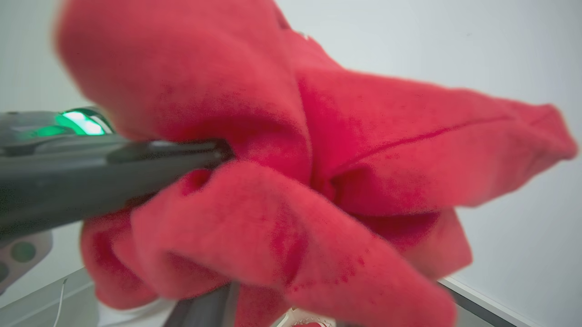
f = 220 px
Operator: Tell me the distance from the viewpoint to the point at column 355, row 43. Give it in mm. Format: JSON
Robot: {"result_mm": 533}
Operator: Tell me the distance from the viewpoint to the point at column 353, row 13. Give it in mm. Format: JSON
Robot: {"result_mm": 506}
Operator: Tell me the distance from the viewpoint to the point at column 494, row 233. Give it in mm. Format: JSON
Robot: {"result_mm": 456}
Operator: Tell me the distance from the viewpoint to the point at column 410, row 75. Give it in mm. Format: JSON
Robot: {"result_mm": 466}
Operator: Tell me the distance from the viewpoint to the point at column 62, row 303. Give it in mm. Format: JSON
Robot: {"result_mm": 557}
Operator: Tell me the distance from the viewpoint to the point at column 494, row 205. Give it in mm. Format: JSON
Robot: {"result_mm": 436}
